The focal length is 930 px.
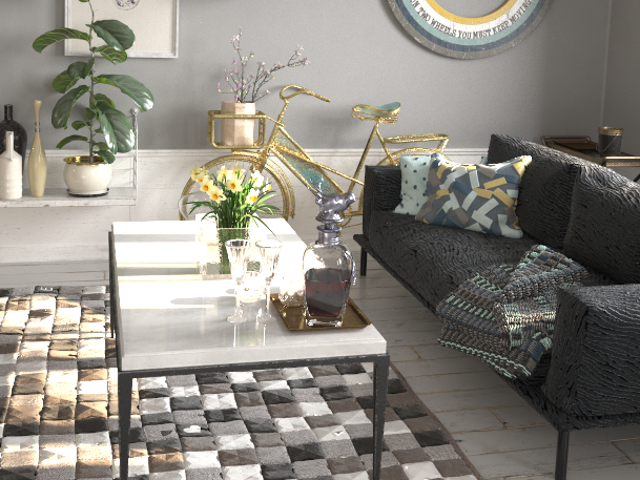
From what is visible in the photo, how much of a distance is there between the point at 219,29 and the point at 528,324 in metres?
2.68

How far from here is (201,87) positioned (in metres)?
5.01

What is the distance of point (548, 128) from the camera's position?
219 inches

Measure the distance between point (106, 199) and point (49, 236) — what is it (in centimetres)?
49

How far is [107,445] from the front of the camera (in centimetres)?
305

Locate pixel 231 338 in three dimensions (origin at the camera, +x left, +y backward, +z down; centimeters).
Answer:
(24, -260, 26)

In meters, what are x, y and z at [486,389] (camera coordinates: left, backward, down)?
(-0.63, -3.59, 0.56)

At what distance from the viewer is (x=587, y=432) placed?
327 centimetres

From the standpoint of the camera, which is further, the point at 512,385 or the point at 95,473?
the point at 512,385

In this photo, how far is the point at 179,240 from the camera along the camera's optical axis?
358 cm

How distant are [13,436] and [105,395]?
1.28 feet

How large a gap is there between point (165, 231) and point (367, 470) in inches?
50.3

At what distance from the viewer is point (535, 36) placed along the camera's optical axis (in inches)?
212

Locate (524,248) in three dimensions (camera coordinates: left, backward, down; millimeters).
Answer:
(-879, -3994, 36)

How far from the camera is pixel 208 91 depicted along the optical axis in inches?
198

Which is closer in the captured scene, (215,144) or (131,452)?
(131,452)

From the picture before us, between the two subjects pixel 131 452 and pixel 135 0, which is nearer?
pixel 131 452

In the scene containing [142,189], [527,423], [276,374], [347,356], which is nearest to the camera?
[347,356]

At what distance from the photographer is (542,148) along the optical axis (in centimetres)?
436

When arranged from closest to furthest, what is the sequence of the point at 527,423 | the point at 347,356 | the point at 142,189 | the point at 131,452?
the point at 347,356, the point at 131,452, the point at 527,423, the point at 142,189

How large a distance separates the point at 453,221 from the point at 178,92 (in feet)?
5.59

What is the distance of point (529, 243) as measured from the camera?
13.5 ft

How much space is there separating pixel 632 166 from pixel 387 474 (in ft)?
8.85
